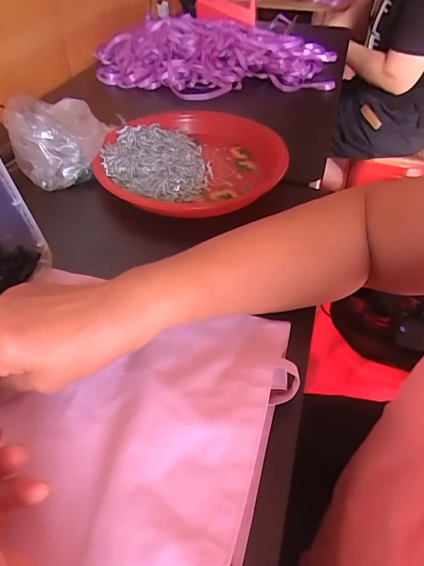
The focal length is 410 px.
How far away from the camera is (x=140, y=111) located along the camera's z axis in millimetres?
804

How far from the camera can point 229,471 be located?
0.241m

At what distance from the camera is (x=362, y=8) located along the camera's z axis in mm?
1150

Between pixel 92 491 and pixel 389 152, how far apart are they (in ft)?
3.854

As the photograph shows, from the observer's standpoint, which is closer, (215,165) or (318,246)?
(318,246)

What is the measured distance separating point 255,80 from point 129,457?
72.0 cm

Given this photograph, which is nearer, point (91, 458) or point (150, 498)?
point (150, 498)

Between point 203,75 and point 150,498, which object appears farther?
point 203,75

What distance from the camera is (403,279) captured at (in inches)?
13.14

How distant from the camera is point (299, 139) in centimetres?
87.3

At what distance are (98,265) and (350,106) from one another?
0.919 m

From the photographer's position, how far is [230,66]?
0.745m

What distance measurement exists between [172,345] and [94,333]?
0.270ft

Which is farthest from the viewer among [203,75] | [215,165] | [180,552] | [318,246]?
[203,75]

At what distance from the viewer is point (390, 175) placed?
122.6 centimetres

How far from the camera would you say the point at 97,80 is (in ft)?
2.508

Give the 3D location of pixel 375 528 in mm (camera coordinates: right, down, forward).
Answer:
(100, 150, 249)

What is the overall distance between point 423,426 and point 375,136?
3.473 feet

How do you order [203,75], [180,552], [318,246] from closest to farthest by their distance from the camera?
[180,552] → [318,246] → [203,75]

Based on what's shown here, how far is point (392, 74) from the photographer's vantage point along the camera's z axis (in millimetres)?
1025

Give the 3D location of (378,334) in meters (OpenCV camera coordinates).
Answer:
(0.280, 0.086, 0.686)

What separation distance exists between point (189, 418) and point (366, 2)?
4.395ft

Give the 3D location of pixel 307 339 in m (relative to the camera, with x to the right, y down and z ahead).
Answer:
(0.081, 0.048, 0.347)
